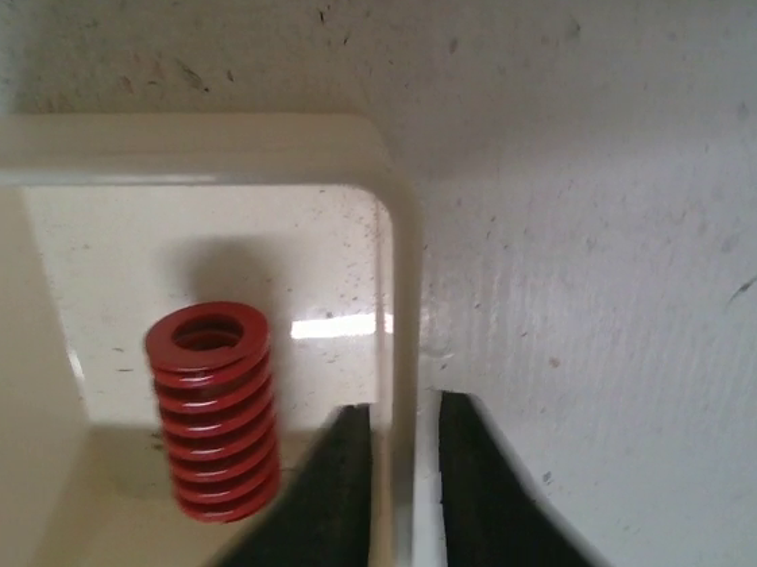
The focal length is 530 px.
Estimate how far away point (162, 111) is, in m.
0.127
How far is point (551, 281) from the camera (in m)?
0.144
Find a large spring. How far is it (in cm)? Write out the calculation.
Location: (226, 477)
Opposite edges: (200, 304), (241, 517)
Span in the image = √((241 − 200)² + (517 − 304)²) = 217 px
Physical span ≈ 5.7 cm
Distance from the camera = focal length × physical span ÷ span in the image = 530 × 5.7 ÷ 217 = 13.9 cm
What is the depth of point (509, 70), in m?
0.122
